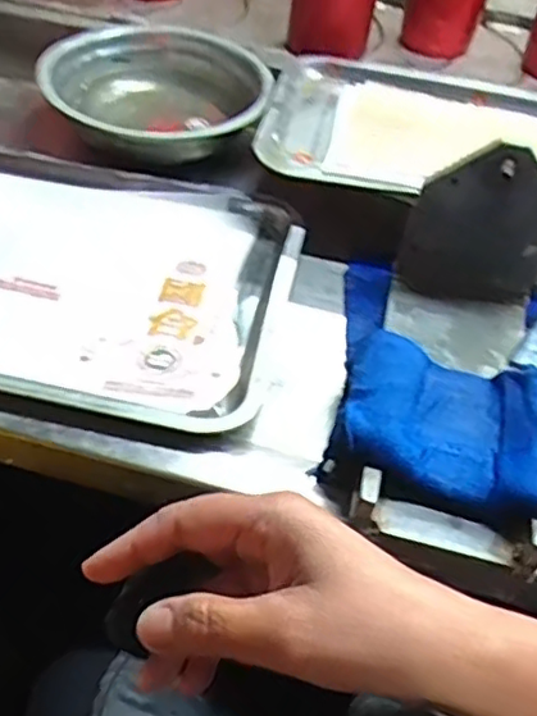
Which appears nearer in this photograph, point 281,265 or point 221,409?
point 221,409

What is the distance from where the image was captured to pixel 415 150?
0.674 m

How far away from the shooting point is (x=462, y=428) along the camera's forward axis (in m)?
0.459

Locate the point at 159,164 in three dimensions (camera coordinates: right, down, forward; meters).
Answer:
(-0.095, -0.167, 0.663)

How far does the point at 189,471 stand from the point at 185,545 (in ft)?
0.523

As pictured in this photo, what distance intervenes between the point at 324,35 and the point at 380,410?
55.3 cm

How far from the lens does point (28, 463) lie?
46.5cm

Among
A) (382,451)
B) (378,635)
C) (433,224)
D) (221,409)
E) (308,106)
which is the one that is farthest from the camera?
(308,106)

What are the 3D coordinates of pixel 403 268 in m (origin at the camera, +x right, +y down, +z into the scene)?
(0.101, -0.067, 0.588)

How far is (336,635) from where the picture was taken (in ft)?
0.816

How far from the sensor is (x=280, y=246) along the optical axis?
1.948 ft

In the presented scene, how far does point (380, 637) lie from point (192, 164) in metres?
0.485

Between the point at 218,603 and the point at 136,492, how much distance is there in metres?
0.215

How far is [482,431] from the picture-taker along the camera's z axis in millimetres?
458

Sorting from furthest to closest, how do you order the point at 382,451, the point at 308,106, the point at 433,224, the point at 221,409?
the point at 308,106 > the point at 433,224 > the point at 221,409 > the point at 382,451

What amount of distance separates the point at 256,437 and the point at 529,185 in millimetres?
243

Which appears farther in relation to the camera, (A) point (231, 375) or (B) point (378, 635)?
(A) point (231, 375)

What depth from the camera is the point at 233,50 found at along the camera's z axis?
0.742m

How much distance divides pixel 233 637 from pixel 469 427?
0.251 meters

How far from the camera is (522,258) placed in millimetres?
559

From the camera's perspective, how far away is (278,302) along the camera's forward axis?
0.552 m

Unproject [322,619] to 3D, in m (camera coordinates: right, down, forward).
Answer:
(0.018, 0.089, 0.251)

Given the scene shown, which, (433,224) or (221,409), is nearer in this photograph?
(221,409)
